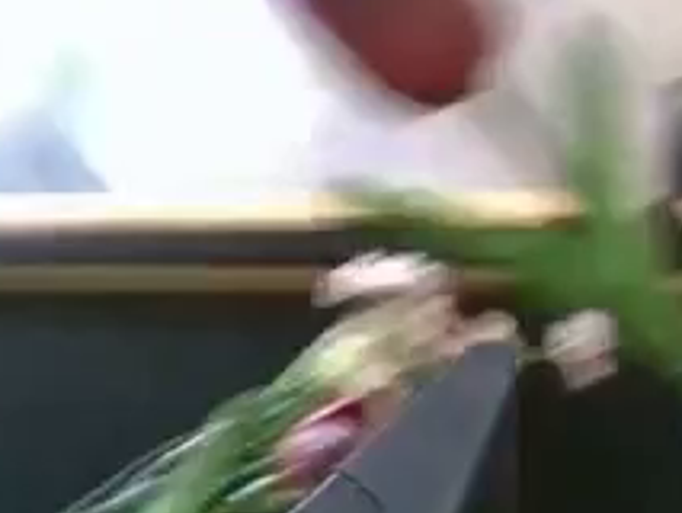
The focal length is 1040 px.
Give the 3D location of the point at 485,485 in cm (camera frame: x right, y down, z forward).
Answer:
(1.0, 1.6, 7.3)

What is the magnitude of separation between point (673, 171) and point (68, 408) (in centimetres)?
32.6

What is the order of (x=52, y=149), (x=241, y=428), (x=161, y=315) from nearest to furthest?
(x=241, y=428)
(x=161, y=315)
(x=52, y=149)

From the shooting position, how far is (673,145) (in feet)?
1.542

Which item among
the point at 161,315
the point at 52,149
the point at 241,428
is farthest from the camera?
the point at 52,149

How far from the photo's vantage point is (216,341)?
549 millimetres

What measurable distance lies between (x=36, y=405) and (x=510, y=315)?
25.1 cm

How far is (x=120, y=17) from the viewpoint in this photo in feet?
6.700

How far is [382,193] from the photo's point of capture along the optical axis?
0.544 metres

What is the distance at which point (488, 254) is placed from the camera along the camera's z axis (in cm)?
49.7

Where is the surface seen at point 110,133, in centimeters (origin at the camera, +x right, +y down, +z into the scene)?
(-38.8, -21.7, 189.9)

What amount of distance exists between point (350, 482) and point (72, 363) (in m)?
0.522

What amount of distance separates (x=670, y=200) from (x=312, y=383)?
183 millimetres

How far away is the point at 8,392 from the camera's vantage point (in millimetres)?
583

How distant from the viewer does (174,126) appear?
1853mm

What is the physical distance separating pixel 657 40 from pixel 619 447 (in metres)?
1.263

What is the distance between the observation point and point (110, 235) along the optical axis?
0.588m

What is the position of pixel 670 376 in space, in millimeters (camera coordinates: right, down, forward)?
(148, 54, 450)

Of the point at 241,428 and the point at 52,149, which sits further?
the point at 52,149

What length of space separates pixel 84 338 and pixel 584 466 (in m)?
0.276

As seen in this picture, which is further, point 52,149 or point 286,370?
point 52,149

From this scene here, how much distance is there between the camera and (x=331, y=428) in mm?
453
